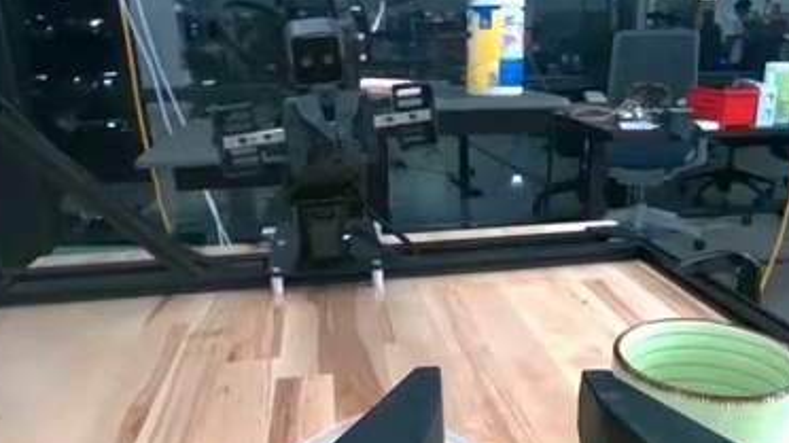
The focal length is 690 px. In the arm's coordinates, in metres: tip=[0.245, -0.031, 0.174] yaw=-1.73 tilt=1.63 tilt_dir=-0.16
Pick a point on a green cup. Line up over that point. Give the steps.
Green cup: at (707, 371)
Where the gripper would land: below the image
Error right in the image: about 0.122 m
Error up in the image: about 0.238 m
Image right, in the arm's axes = (cos(yaw), sin(yaw)) = (cos(-1.73), sin(-1.73)) = (-0.159, -0.987)
Image up, in the arm's axes = (-sin(yaw), cos(yaw)) = (0.987, -0.159)
Move = error right * image right + error up * image up = 0.122 * (-0.159, -0.987) + 0.238 * (0.987, -0.159) = (0.216, -0.158) m
New position = tip + move = (0.245, -0.031) + (0.216, -0.158) = (0.461, -0.189) m
Distance to move = sqrt(0.216^2 + (-0.158)^2) = 0.268 m
Lined up before moving (within 0.02 m)? 0.268 >= 0.02, so no
